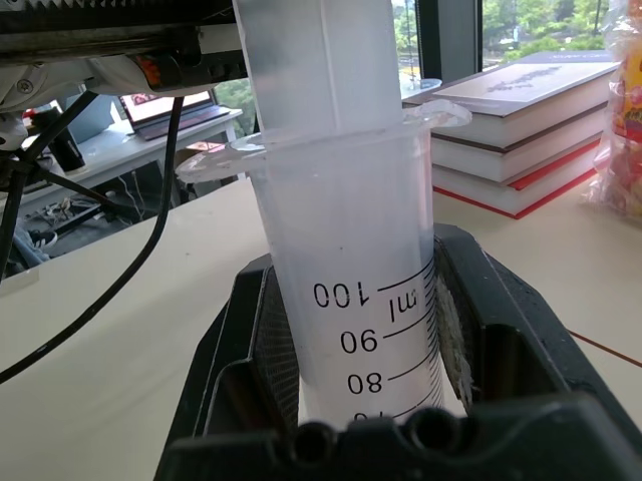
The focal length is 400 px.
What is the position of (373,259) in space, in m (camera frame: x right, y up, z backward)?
(0.010, -0.003, -0.071)

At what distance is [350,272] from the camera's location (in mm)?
71

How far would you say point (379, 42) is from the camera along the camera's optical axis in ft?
0.220

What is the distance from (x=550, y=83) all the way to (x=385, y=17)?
44.7cm

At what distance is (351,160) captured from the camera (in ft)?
0.218

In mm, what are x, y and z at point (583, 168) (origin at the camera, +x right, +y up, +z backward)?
(316, 84, -464)

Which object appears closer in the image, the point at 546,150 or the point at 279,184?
the point at 279,184

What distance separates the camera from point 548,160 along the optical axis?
433 millimetres

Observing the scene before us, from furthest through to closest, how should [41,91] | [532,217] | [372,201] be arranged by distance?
[532,217], [41,91], [372,201]

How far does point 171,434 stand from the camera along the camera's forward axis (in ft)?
0.193

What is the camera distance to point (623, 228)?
37.6cm

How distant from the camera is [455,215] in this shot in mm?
435

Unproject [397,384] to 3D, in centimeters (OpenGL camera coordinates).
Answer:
(1.7, -3.0, -8.2)

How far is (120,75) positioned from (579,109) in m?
0.455

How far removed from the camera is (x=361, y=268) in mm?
71

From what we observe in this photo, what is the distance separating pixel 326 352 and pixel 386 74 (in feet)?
0.174

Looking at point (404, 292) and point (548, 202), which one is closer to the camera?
point (404, 292)

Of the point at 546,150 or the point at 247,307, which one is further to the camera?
the point at 546,150

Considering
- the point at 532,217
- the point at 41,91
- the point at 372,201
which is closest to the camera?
the point at 372,201

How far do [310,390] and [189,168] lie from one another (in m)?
0.052

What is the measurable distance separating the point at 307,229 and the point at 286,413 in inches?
1.28

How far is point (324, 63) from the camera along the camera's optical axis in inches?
2.57

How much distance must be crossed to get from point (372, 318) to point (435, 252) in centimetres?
2.0
